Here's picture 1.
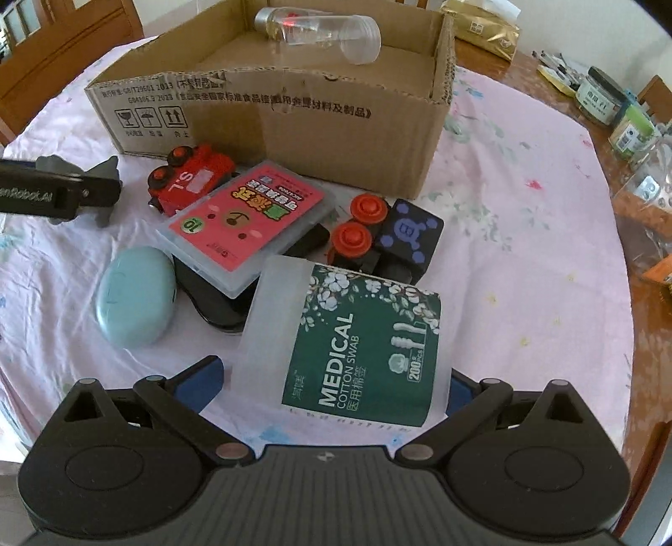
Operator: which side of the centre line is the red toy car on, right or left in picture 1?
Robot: Left
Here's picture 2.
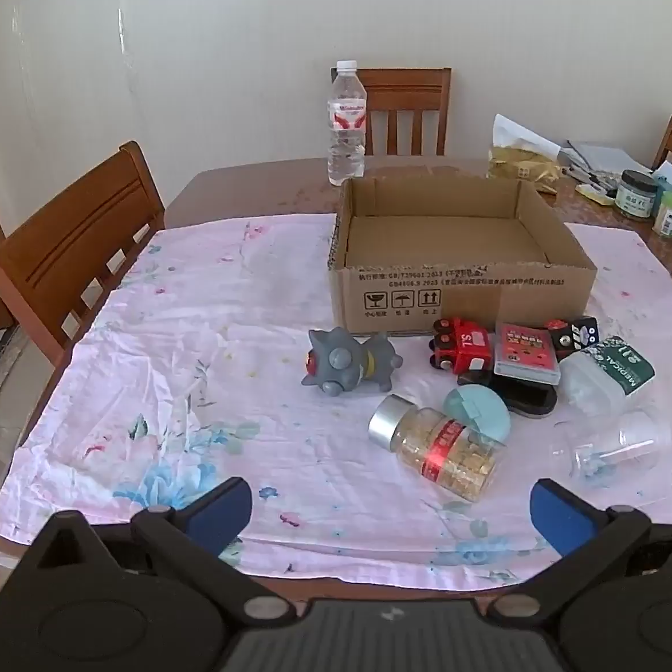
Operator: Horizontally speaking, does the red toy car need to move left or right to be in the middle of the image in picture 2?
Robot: Left
